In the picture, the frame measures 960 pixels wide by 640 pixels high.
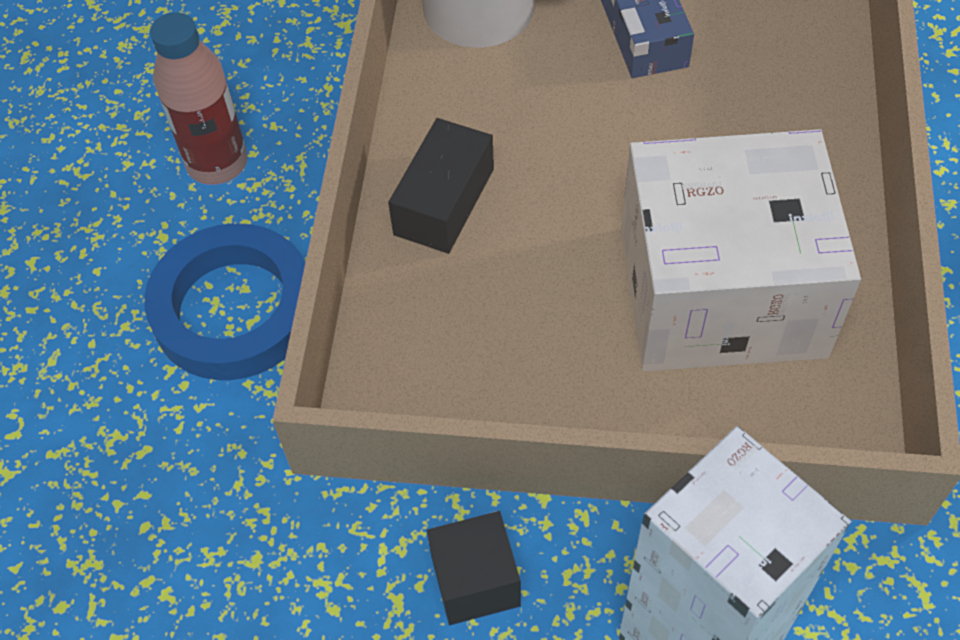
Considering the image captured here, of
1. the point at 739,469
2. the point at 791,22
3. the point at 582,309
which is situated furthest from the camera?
the point at 791,22

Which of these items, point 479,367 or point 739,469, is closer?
point 739,469

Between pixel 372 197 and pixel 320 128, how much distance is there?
8.2 centimetres

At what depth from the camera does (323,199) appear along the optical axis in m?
0.833

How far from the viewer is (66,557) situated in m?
0.787

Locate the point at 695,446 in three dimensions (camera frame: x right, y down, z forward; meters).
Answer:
(0.125, 0.073, 0.731)

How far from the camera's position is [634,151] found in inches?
32.04

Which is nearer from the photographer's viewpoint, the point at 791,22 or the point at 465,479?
the point at 465,479

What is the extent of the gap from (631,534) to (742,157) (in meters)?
0.250

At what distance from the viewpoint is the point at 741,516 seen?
1.911 ft

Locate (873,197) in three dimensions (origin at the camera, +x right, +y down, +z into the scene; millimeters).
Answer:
(284, -88, 908)

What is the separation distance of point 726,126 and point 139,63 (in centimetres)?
46.4

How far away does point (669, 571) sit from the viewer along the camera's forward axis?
1.992 feet

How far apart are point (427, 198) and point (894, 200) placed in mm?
325

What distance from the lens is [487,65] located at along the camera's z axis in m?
0.986

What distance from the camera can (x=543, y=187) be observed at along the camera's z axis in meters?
0.922

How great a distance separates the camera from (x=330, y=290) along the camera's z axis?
0.838 metres
